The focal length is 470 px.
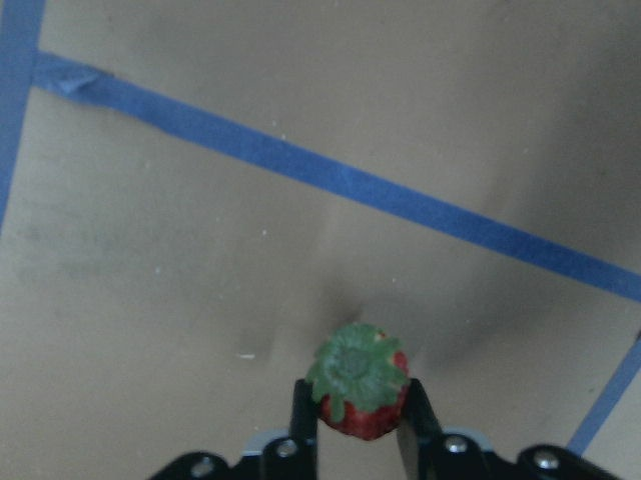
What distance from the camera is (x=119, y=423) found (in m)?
0.171

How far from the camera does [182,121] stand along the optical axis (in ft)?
0.451

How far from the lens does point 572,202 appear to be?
0.526ft

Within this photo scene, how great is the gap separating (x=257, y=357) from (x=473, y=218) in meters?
0.090

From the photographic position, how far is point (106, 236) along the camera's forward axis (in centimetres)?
14.7

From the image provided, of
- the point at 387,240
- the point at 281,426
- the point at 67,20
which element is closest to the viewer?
the point at 67,20

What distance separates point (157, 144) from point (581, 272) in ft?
0.502

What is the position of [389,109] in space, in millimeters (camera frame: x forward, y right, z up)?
(143, 21, 41)

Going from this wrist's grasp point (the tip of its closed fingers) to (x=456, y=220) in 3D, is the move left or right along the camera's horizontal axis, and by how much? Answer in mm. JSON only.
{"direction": "right", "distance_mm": 33}

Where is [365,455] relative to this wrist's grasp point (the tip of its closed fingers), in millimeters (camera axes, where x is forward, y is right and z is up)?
(28, 5, -29)

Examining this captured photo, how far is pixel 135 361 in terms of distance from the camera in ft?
0.534

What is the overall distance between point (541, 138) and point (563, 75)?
2.0cm

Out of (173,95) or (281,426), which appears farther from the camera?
(281,426)

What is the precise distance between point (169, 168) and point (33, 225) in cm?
4.6

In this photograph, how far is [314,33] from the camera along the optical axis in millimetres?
133

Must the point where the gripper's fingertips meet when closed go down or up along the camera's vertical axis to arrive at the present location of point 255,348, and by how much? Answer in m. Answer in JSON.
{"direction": "up", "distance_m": 0.019}

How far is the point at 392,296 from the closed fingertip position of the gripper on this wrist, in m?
0.041

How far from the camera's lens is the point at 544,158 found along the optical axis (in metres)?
0.154

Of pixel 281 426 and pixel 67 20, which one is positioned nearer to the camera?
pixel 67 20

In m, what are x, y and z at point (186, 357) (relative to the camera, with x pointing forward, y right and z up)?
(0.164, -0.048, -0.041)

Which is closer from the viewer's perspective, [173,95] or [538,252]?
[173,95]

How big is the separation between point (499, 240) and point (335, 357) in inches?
2.79

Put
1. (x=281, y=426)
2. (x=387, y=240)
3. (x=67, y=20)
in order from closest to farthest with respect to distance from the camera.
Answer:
(x=67, y=20) < (x=387, y=240) < (x=281, y=426)

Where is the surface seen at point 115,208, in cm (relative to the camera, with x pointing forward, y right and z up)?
(14.4, -6.4, 1.0)

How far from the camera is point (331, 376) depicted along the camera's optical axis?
140 millimetres

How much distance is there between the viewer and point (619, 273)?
0.172 meters

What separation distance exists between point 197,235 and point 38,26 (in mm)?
72
